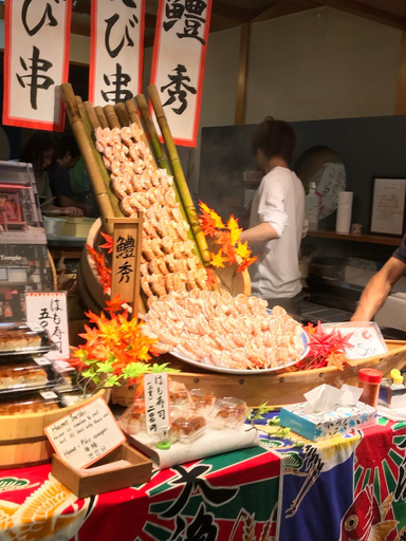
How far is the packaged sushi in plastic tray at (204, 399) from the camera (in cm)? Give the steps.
Opposite edges: (191, 398), (216, 398)
Real size ≈ 7.2 cm
Size in the image = 216 − 191 = 25 px
Focal length ≈ 600 px
Distance = focal length × real size ÷ size in the image = 600 × 7.2 ÷ 25 = 172.8 cm
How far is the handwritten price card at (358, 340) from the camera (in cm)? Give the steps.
Opposite edges: (324, 331), (379, 328)
Real size ≈ 20.7 cm
Size in the image = √((379 − 324)² + (331 − 328)²) = 55 px
Distance = focal length × real size ÷ size in the image = 600 × 20.7 ÷ 55 = 225.8 cm
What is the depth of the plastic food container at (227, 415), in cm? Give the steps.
Opposite edges: (207, 414), (248, 414)
Real size ≈ 11.2 cm
Size in the image = 248 − 207 = 41 px
Distance = focal length × real size ÷ size in the image = 600 × 11.2 ÷ 41 = 163.9 cm
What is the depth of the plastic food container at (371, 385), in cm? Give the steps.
Opposite edges: (373, 368), (366, 404)
Real size ≈ 11.9 cm
Size in the image = √((373 − 366)² + (404 − 368)²) = 37 px
Distance = focal length × real size ÷ size in the image = 600 × 11.9 ÷ 37 = 193.0 cm
